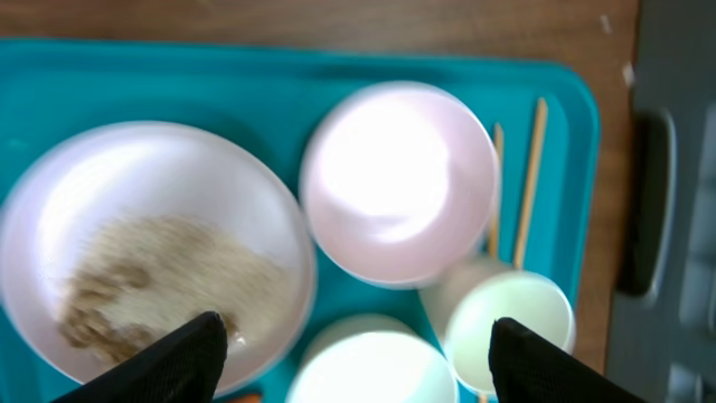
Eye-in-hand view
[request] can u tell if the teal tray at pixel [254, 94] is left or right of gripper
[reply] left
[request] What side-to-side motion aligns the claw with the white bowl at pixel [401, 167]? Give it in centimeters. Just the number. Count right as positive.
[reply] 3.0
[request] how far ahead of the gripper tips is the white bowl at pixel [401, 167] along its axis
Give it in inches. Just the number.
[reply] 6.6
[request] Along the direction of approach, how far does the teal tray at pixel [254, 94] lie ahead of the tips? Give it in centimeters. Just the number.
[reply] 16.9
